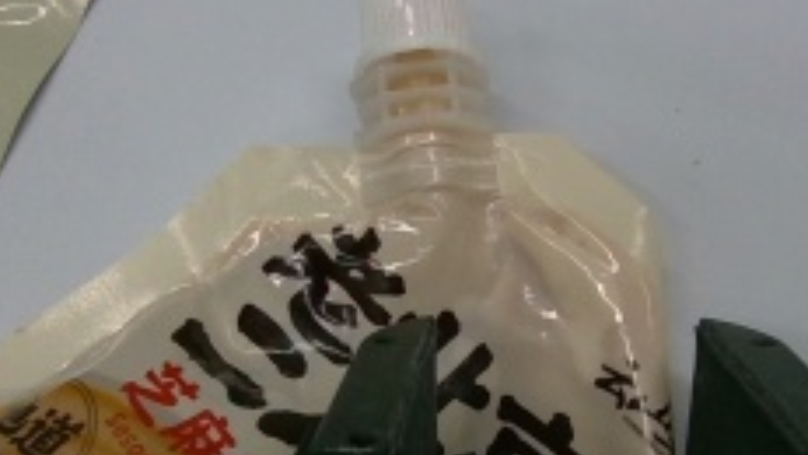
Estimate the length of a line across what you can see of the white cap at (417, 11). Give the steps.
Physical size ≈ 1.7 cm
Opposite edges: (366, 18), (463, 6)
Apparent size = √((463 − 366)² + (18 − 6)²) = 98 px
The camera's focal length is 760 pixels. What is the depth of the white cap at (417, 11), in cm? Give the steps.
Distance = focal length × physical size ÷ apparent size = 760 × 1.7 ÷ 98 = 13.2 cm
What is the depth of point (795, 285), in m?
0.121
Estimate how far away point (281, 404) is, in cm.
10.2
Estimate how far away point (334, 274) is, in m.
0.119
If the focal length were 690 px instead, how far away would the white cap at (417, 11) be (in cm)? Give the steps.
Distance = focal length × physical size ÷ apparent size = 690 × 1.7 ÷ 98 = 12.0 cm
